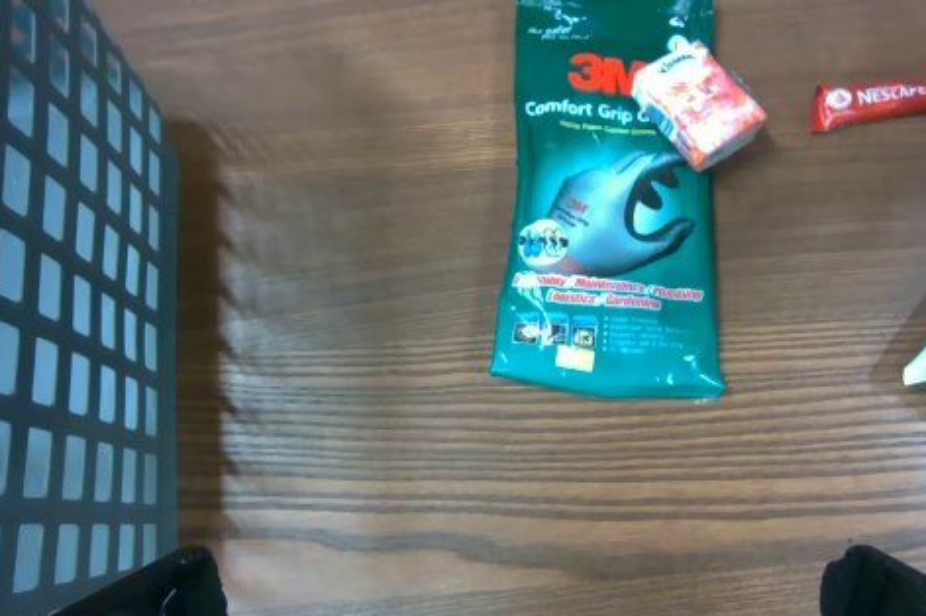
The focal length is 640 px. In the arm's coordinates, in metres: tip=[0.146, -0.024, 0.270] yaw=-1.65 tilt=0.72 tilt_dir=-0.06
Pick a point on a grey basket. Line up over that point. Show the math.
Grey basket: at (42, 167)
Spot straight below the gripper: (538, 541)
Offset right in the picture ~ -0.209 m
Offset up in the picture ~ 0.151 m
Picture right, in the arm's axes = (cos(yaw), sin(yaw)) = (cos(-1.65), sin(-1.65)) = (-0.079, -0.997)
Picture up, in the arm's axes = (-sin(yaw), cos(yaw)) = (0.997, -0.079)
Move = offset right * picture right + offset up * picture up = -0.209 * (-0.079, -0.997) + 0.151 * (0.997, -0.079) = (0.167, 0.196) m
New position = tip + move = (0.146, -0.024) + (0.167, 0.196) = (0.313, 0.172) m
Distance to move = sqrt(0.167**2 + 0.196**2) = 0.257 m
Lined up already (within 0.02 m)? 0.257 >= 0.02, so no
